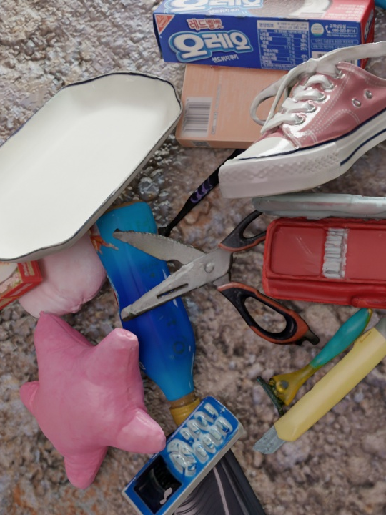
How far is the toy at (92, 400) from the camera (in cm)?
63.6
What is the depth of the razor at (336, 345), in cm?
61.3
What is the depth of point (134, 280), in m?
0.606
